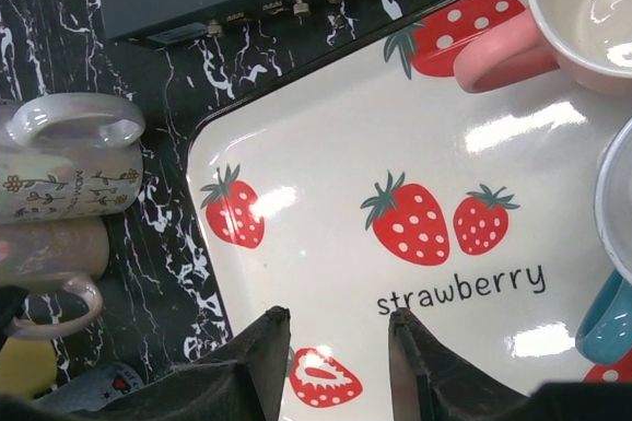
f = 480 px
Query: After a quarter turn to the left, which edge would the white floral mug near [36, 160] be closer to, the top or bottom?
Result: Bottom.
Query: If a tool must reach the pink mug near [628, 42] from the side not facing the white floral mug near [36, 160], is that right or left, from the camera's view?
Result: Right.
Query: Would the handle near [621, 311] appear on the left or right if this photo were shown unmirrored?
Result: Right.
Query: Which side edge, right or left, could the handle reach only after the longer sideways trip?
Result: Left.
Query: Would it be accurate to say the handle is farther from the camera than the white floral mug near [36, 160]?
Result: No.
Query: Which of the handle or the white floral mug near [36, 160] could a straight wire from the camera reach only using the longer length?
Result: The white floral mug.
